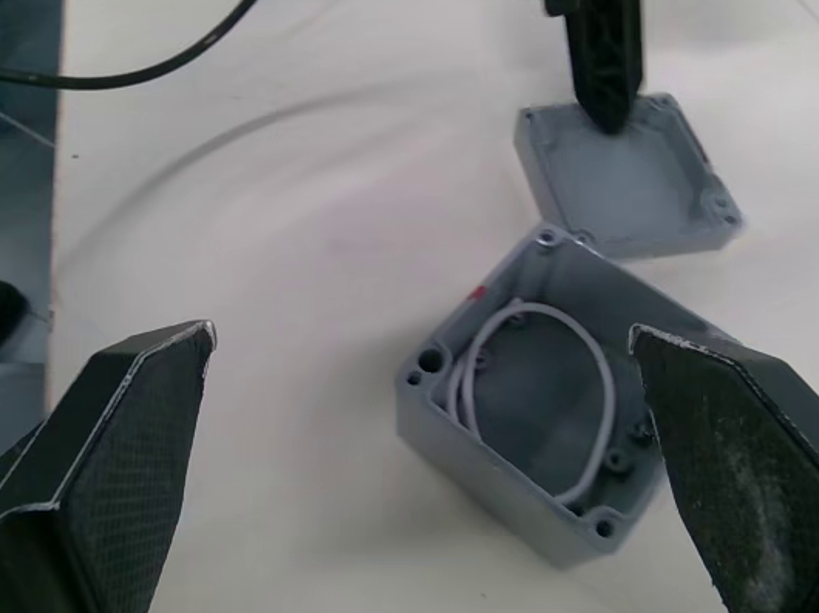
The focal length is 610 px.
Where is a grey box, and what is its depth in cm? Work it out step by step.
Location: (637, 193)
Endpoints: (532, 189), (712, 169)
Size in pixels = √((712 - 532)² + (189 - 169)²) = 181 px
Physical size ≈ 7.1 cm
Distance from the camera = focal length · physical size / size in pixels = 610 · 7.1 / 181 = 23.9 cm
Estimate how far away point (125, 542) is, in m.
0.069
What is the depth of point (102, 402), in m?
0.068
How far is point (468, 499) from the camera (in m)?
0.191
